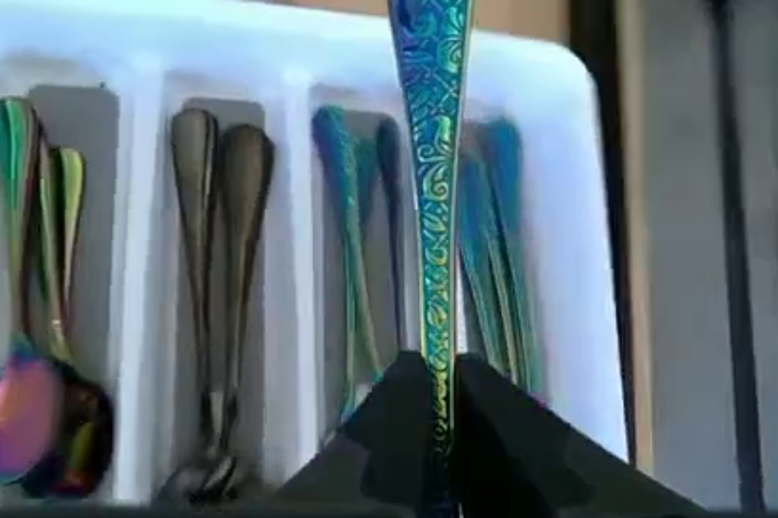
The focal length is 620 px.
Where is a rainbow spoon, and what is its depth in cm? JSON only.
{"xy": [16, 421], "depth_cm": 20.9}
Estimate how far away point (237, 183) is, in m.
0.262
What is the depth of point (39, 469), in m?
0.208
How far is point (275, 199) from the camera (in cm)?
27.1
